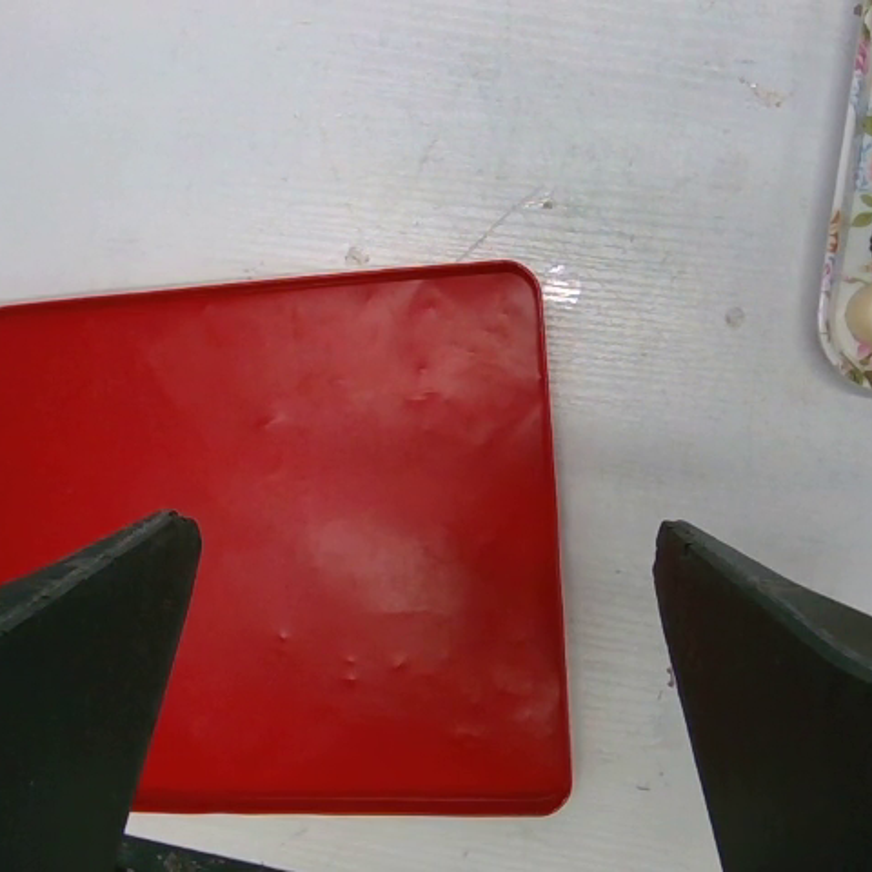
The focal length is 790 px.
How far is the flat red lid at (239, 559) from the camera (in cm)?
30.9
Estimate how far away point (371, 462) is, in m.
0.29
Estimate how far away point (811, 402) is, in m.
0.27
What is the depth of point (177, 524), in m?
0.14
